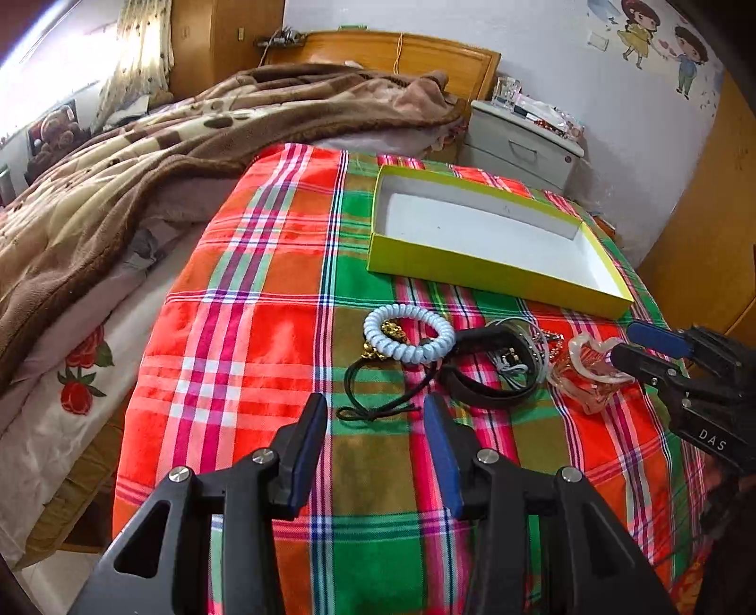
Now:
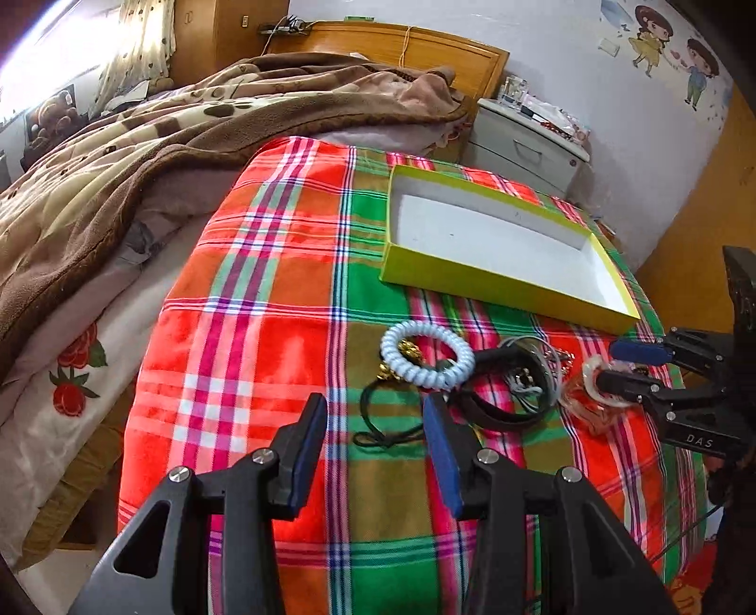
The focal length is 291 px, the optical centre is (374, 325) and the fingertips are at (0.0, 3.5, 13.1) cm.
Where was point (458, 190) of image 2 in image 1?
[448, 187]
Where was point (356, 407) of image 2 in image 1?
[341, 385]
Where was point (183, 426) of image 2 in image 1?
[179, 404]
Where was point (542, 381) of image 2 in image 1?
[529, 361]
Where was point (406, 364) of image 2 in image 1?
[387, 340]
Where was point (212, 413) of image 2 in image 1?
[206, 391]
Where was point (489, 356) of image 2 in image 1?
[472, 335]
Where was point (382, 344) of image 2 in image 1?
[364, 323]
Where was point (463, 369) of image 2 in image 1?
[442, 344]
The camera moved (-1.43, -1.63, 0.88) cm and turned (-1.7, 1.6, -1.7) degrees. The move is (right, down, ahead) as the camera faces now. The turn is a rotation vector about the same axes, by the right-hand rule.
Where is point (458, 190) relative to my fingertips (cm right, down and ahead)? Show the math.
In image 1: (448, 187)
Lens distortion: too large to triangulate
Estimated depth ~ 29.0 cm
Right of the camera ~ 9.4 cm
Down from the camera ~ -15.0 cm
From the fingertips = (right, down, depth) - fingertips = (9.4, -15.0, 29.0) - (0.0, 3.5, 13.1) = (9.4, -18.5, 15.9) cm
Between the fingers? no
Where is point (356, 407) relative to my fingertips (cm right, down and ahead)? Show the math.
In image 1: (341, 385)
Lens distortion: small
Without the rotation = (341, 385) rotated by (1.7, -1.6, 1.7) degrees = (331, 375)
Disparity in y = 375 - 407 = -32 px
Pixels from centre = 375 - 325 = 50 px
Depth = (focal length * move down - pixels from centre * move ahead) / disparity = (291 * (-1.63) - 50 * 0.88) / (-32) = (-474.33 - 44) / (-32) = -518.33 / (-32) = 16.2 cm
Right of the camera = (x - centre x) * depth / focal length = (356 - 374) * 16.2 / 291 = -1.0 cm
Down from the camera = (y - centre y) * depth / focal length = (407 - 325) * 16.2 / 291 = 4.6 cm
From the fingertips = (right, down, depth) - fingertips = (-1.0, 4.6, 16.2) - (0.0, 3.5, 13.1) = (-1.0, 1.1, 3.1) cm
Between the fingers? no
